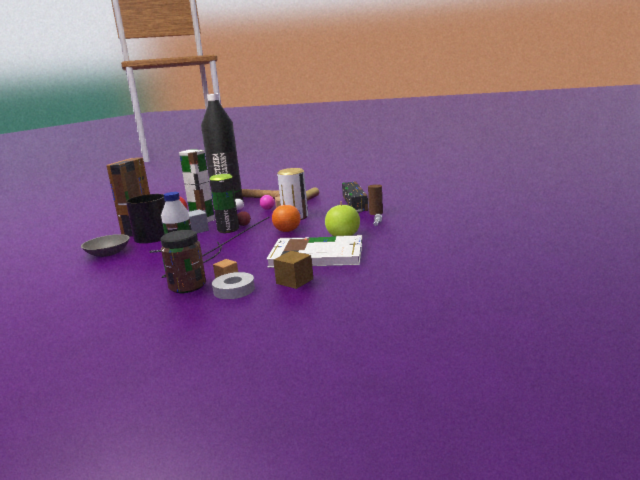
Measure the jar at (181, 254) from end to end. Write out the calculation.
True size ≈ 10.7 cm
Endpoints: (178, 231), (188, 292)
Size in pixels = sqrt((188 - 178)^2 + (292 - 231)^2) = 62 px
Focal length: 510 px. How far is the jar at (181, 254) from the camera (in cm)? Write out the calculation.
Distance = focal length * true size / size in pixels = 510 * 10.7 / 62 = 88.0 cm
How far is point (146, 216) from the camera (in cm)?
116.1
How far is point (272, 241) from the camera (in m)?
1.117
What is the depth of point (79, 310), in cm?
85.1
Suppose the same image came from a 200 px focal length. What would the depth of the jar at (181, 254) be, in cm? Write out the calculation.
Distance = focal length * true size / size in pixels = 200 * 10.7 / 62 = 34.5 cm
